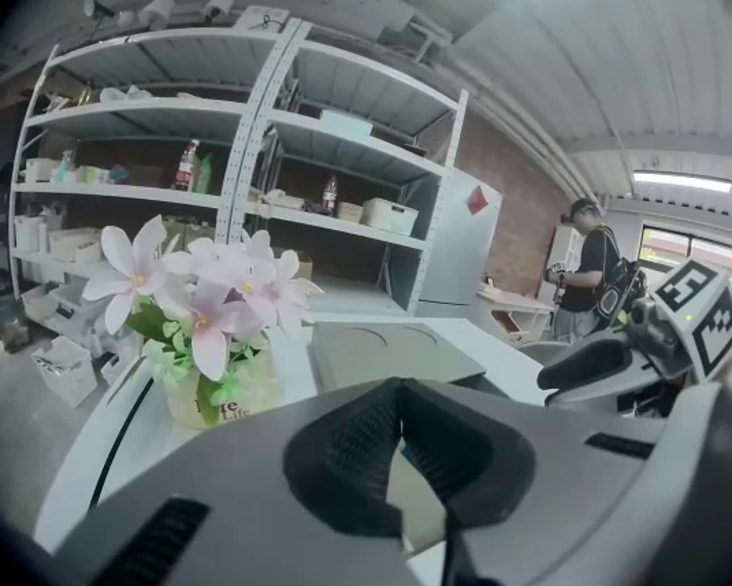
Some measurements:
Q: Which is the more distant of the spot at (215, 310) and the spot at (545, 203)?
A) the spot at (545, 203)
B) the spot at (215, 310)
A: A) the spot at (545, 203)
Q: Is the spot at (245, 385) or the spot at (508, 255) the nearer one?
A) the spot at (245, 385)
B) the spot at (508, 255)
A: A) the spot at (245, 385)
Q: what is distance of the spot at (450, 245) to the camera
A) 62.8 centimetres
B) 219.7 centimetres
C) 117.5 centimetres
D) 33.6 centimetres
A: C) 117.5 centimetres
